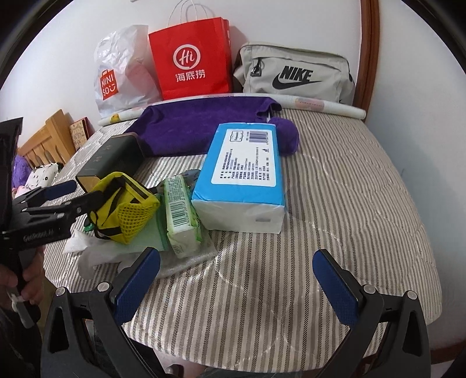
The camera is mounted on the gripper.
[request] Does the green wipes pack seen at column 181, row 218 have a width larger than 1 cm?
[reply] Yes.
[request] From the purple towel seen at column 198, row 128, how far is the grey Nike bag seen at column 294, row 76? Reply in plain English.
[reply] The distance from the purple towel seen at column 198, row 128 to the grey Nike bag seen at column 294, row 76 is 30.0 cm.
[request] When you look at this photo, can you tell me which of the two, the green wipes pack seen at column 181, row 218 or the blue tissue pack seen at column 242, row 174, is positioned farther away from the camera that took it? Reply in plain English.
[reply] Looking at the green wipes pack seen at column 181, row 218 and the blue tissue pack seen at column 242, row 174, the one further back is the blue tissue pack.
[request] Work out how far the purple towel seen at column 198, row 128 is from the camera's viewpoint. Reply in plain English.
[reply] From the viewpoint of this photo, the purple towel seen at column 198, row 128 is 36.8 cm away.
[request] What's the distance from my viewpoint to the rolled poster seen at column 320, row 106? Reply in plain English.
[reply] In this image, the depth of the rolled poster seen at column 320, row 106 is roughly 40.3 cm.
